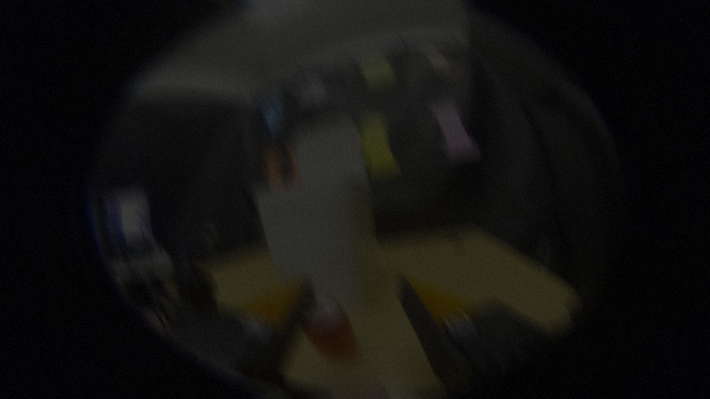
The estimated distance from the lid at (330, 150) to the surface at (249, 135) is 112.0 cm.
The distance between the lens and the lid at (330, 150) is 44.0 cm.
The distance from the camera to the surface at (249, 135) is 109.6 cm.
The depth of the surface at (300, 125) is 93.4 cm.
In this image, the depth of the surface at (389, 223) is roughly 78.0 cm.
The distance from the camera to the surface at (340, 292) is 27.7 cm.
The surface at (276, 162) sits 99.6 cm from the camera.
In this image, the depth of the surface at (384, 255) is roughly 60.6 cm.
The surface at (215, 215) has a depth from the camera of 89.5 cm.
